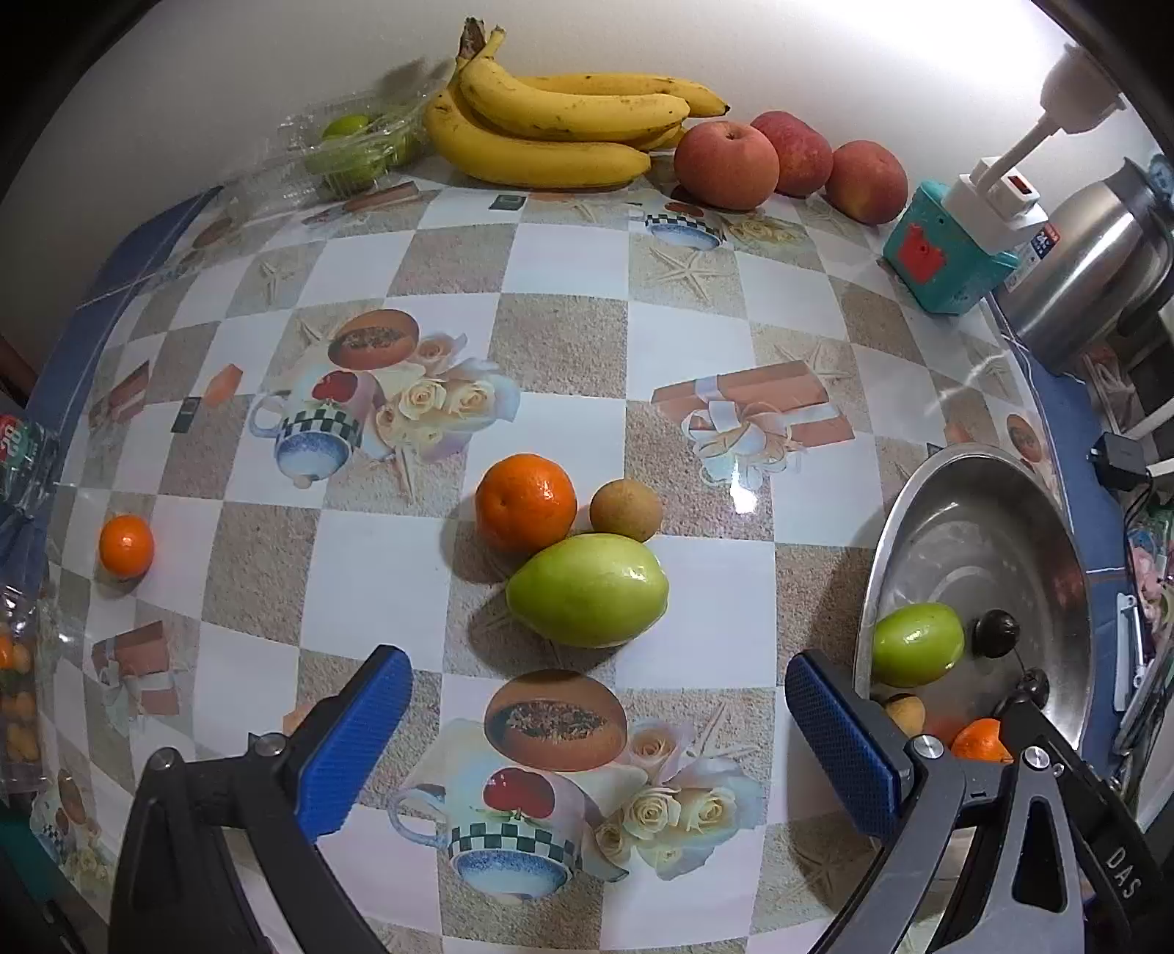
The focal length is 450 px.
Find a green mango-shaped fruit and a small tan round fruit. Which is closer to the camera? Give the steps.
Green mango-shaped fruit: pixel (593, 591), depth ≈ 13.9 cm
Small tan round fruit: pixel (625, 508), depth ≈ 16.2 cm
Compare the depths: 13.9 < 16.2
Closer to the camera: green mango-shaped fruit
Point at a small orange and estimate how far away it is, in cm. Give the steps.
Location: (527, 505)
Edges: (475, 503), (577, 503)
Size in the image = 577 - 475 = 102 px
True size ≈ 3.6 cm
Depth = focal length · true size / size in the image = 450 · 3.6 / 102 = 15.9 cm
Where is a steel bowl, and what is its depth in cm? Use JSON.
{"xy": [976, 538], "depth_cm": 19.3}
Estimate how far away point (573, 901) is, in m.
0.133
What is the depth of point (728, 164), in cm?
21.5
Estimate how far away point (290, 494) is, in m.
0.176
